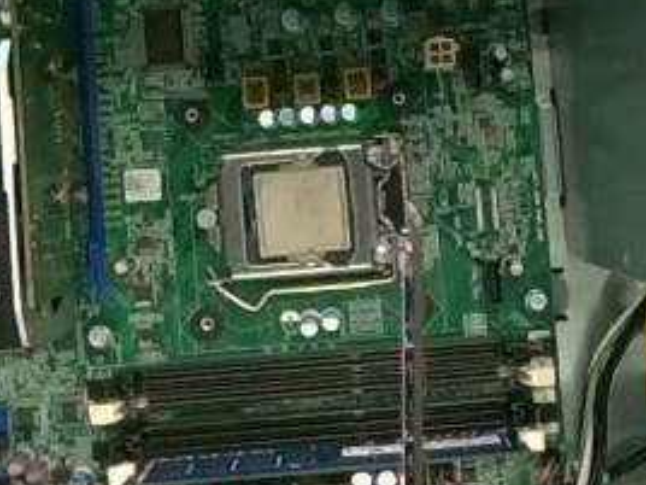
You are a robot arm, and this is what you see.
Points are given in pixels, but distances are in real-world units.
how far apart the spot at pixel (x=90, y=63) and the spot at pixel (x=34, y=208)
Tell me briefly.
Around 8.2 cm.
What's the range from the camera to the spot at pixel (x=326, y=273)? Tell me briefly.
Maybe 34.4 cm.
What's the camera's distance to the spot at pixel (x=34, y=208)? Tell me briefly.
Somewhere near 28.0 cm.
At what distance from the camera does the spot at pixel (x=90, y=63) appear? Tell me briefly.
34.2 cm from the camera.
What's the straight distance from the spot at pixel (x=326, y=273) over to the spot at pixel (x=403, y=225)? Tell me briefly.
They're about 3.2 cm apart.
